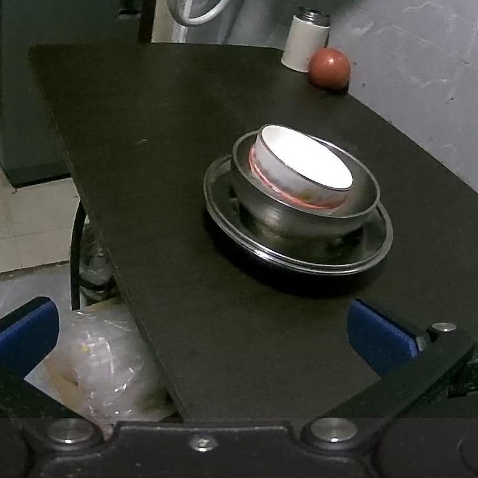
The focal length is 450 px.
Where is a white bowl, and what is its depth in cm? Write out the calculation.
Location: (303, 171)
Endpoints: (252, 148), (349, 190)
Apparent span = √((349 - 252)² + (190 - 148)²) = 106 px
True span ≈ 8.3 cm
Distance from the camera = focal length × true span / apparent span = 450 × 8.3 / 106 = 35.2 cm
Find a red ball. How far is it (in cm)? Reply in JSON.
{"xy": [329, 68], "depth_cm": 68.9}
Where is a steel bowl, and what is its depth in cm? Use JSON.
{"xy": [286, 219], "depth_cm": 32.1}
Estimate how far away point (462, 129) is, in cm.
55.1
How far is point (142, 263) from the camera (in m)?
0.328
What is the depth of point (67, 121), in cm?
47.8
